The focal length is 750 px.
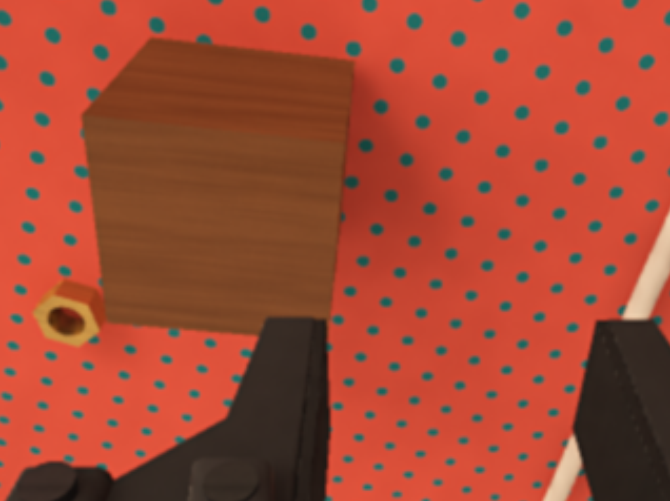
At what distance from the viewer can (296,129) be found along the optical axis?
115mm

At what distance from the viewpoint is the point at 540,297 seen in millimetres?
171

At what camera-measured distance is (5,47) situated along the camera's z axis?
14.9 centimetres

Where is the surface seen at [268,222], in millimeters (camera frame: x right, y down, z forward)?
(-10, -4, 121)

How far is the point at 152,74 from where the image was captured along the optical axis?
129 millimetres

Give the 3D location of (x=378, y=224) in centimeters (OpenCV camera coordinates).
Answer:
(1.0, -0.6, 16.4)

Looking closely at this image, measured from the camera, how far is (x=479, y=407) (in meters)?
0.190

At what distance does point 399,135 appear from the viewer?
15.2 centimetres

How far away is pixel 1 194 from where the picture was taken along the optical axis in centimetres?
16.6

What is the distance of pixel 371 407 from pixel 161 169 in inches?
3.89

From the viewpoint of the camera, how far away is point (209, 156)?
115mm
